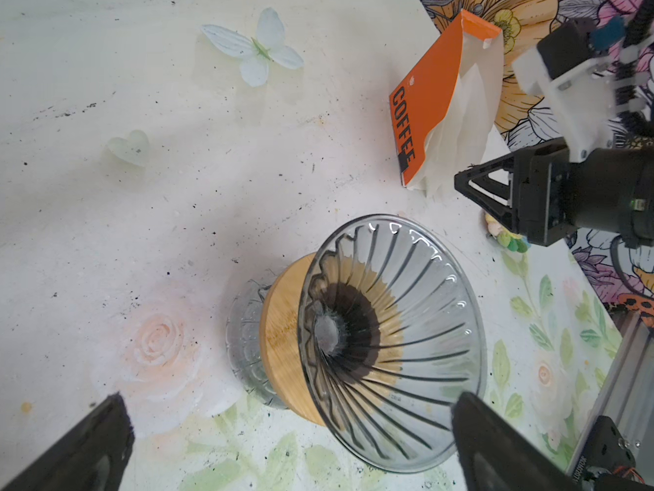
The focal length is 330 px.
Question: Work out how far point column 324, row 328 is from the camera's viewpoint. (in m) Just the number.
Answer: 0.230

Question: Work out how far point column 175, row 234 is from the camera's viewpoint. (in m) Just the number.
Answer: 0.280

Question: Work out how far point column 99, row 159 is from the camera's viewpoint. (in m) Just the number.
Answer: 0.261

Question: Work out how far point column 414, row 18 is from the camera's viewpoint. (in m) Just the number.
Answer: 0.525

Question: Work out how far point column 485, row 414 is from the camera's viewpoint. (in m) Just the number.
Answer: 0.091

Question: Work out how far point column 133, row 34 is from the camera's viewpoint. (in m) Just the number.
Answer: 0.299

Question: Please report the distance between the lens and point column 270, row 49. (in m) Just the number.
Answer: 0.375

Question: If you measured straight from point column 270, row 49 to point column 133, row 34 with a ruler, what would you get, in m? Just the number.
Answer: 0.146

